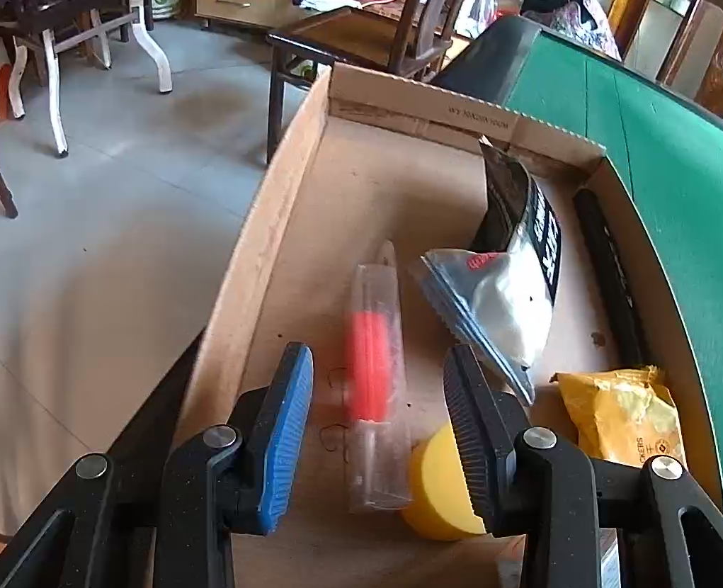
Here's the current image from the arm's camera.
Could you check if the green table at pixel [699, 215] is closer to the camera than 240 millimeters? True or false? False
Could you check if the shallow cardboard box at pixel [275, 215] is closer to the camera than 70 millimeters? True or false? False
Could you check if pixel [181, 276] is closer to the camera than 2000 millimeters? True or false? True
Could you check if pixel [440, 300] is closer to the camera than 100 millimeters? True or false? False
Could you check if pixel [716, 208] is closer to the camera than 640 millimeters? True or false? True
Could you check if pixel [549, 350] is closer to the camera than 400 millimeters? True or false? True
